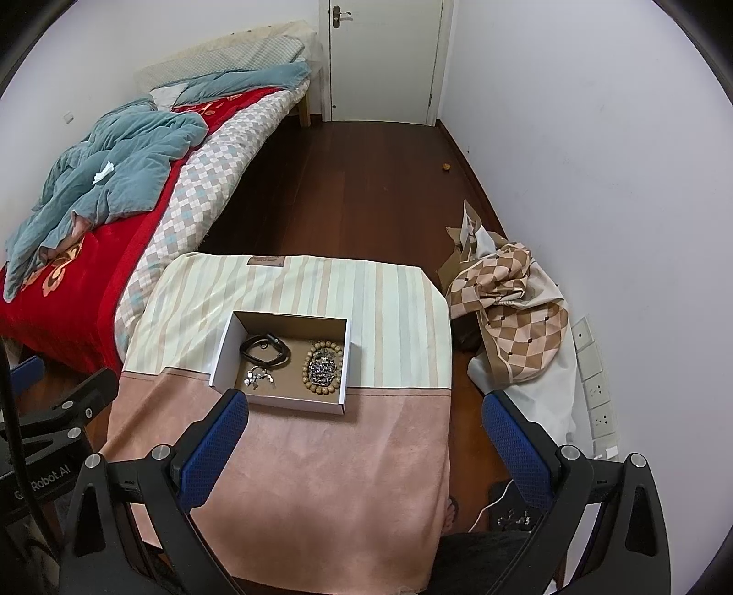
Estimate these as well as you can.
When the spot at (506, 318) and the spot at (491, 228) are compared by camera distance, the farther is the spot at (491, 228).
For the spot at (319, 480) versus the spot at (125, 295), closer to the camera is the spot at (319, 480).
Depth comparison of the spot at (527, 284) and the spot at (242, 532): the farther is the spot at (527, 284).
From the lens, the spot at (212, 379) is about 33 cm away.
